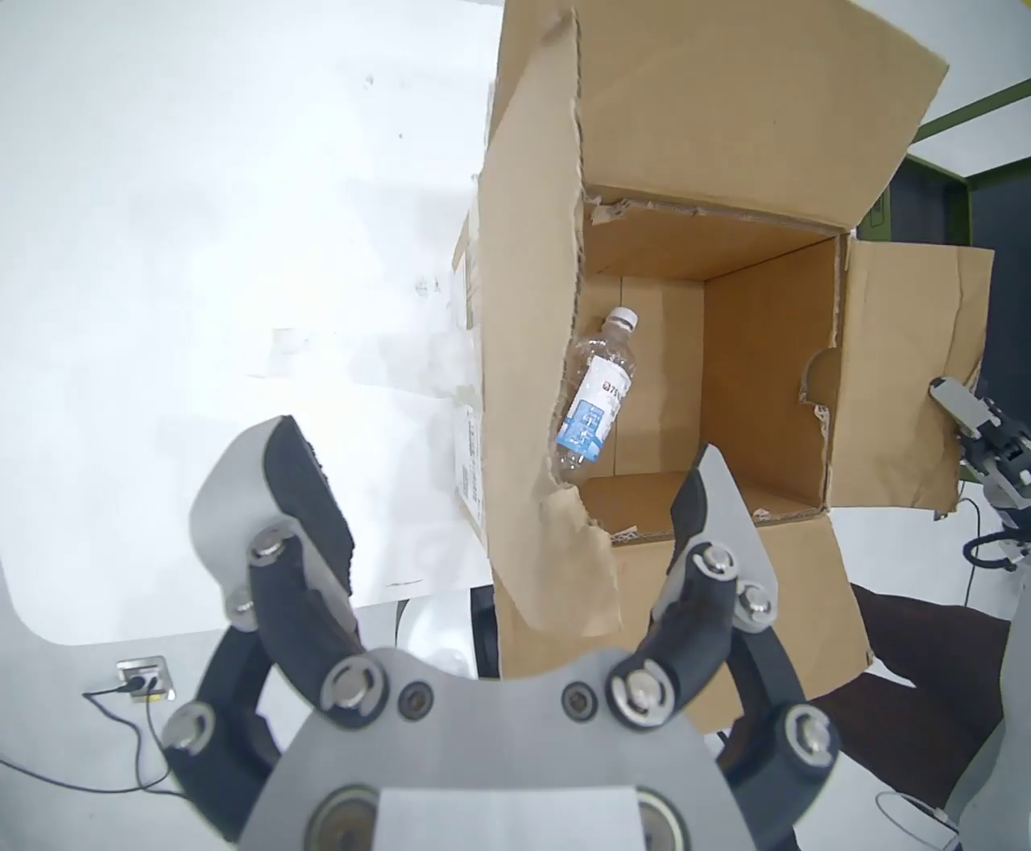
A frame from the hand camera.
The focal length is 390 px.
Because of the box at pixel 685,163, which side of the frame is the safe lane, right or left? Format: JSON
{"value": "left"}
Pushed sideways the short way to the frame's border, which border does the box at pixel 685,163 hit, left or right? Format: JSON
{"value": "right"}
